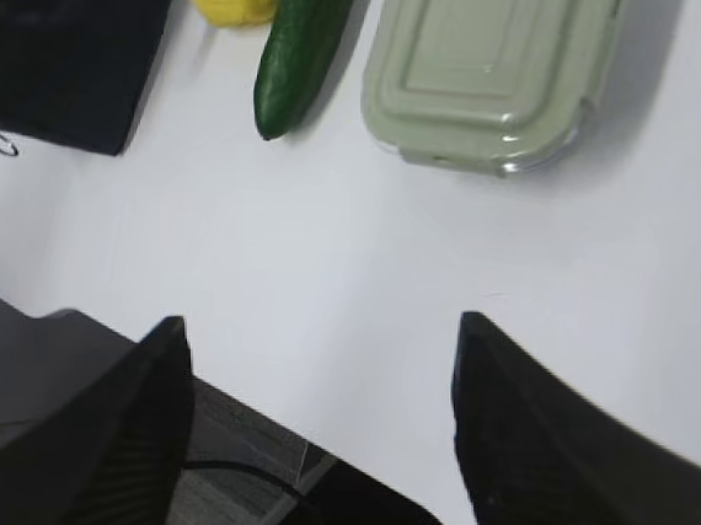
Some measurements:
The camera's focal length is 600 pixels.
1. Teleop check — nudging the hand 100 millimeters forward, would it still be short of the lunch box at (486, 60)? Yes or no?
Yes
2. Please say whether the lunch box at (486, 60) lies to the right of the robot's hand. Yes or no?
Yes
